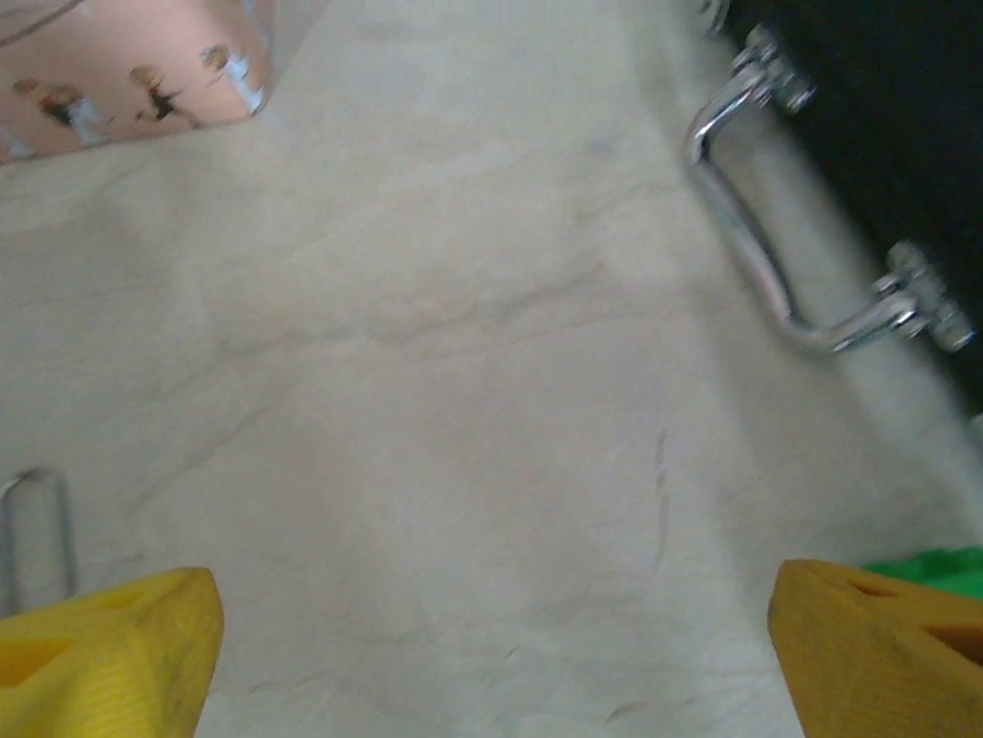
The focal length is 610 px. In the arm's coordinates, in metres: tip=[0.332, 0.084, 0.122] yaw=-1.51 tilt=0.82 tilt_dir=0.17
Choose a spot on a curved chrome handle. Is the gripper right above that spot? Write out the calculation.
Curved chrome handle: at (748, 88)
Going straight down, the gripper lands at: (532, 596)
Gap right in the picture ≈ 0.084 m
Gap up in the picture ≈ 0.169 m
Picture right, in the arm's axes = (cos(yaw), sin(yaw)) = (cos(-1.51), sin(-1.51)) = (0.061, -0.998)
Picture up, in the arm's axes = (-sin(yaw), cos(yaw)) = (0.998, 0.061)
Move = gap right × picture right + gap up × picture up = 0.084 × (0.061, -0.998) + 0.169 × (0.998, 0.061) = (0.174, -0.074) m
New position = tip + move = (0.332, 0.084) + (0.174, -0.074) = (0.506, 0.010) m
Length of the move = √(0.174² + (-0.074)²) = 0.189 m
Lined up (within 0.02 m)? 0.189 ≥ 0.02, so no
